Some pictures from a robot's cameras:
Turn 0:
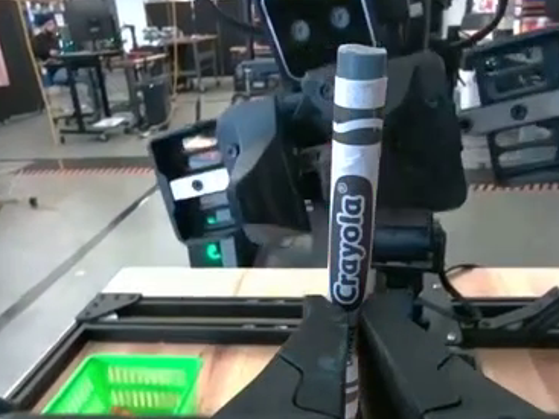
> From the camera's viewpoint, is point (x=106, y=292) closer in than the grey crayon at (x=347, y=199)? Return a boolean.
false
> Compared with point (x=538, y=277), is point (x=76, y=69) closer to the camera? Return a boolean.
false
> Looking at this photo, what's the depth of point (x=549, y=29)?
18.3 centimeters
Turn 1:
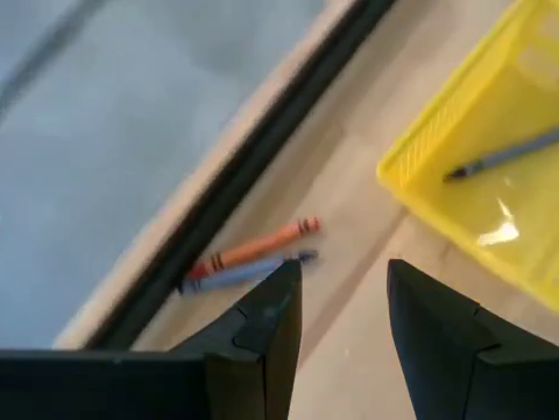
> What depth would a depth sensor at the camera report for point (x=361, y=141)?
25.6 centimeters
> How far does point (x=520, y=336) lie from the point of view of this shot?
5.9 centimeters
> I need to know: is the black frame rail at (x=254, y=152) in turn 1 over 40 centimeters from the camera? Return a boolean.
false
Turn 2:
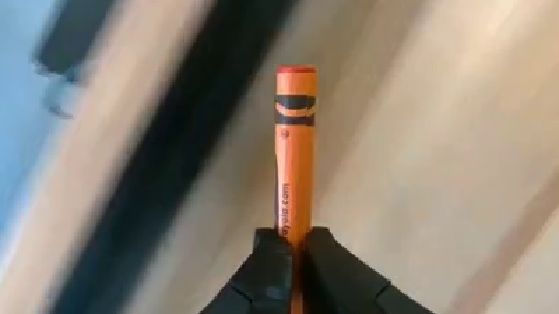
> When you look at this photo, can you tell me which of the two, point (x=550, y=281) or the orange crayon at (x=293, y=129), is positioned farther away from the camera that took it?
point (x=550, y=281)
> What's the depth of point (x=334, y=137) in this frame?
13.2 centimeters
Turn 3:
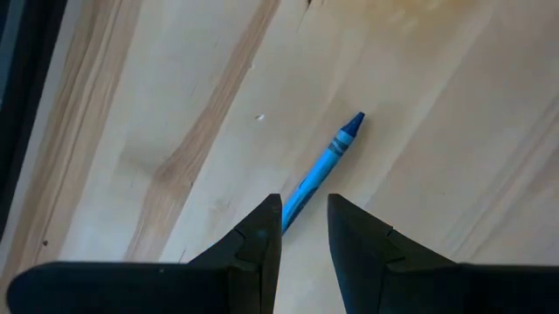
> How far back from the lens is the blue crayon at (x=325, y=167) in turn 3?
14.5 centimeters
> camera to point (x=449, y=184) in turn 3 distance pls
14.5 centimeters
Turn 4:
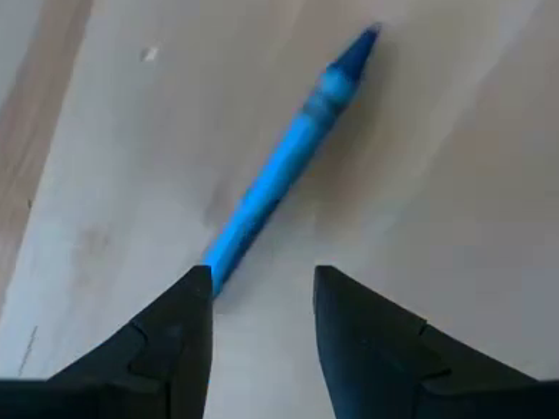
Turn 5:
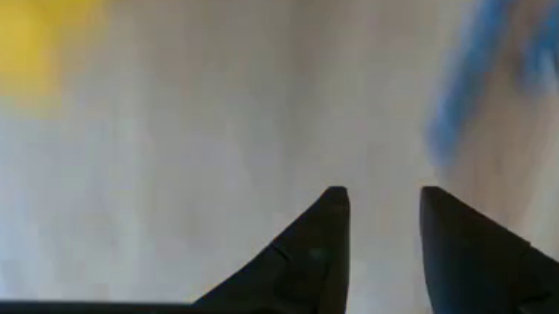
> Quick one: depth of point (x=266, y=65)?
19.5 centimeters
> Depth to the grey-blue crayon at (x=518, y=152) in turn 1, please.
22.6 centimeters
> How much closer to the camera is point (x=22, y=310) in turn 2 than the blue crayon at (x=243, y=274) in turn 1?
11.9 centimeters
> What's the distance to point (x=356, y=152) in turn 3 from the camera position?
14.5 centimeters
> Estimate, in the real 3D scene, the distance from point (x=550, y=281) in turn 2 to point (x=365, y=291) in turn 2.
9.3 centimeters
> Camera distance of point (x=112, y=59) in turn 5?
20.5 centimeters
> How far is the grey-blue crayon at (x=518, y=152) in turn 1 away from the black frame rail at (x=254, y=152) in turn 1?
17.0 centimeters
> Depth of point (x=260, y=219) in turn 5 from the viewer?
22.9 centimeters
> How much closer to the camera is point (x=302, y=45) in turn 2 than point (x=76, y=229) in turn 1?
92.6 centimeters
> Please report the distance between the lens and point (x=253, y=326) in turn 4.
13.4 centimeters
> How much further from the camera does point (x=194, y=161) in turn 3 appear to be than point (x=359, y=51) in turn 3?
2.0 centimeters
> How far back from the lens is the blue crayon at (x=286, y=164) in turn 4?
11.3 centimeters
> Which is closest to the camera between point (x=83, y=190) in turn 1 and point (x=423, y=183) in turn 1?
point (x=423, y=183) in turn 1
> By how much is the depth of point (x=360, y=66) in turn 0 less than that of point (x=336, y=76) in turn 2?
4.5 centimeters
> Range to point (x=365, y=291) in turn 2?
7.2 centimeters
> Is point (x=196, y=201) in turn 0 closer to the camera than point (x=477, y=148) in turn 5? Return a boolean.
false
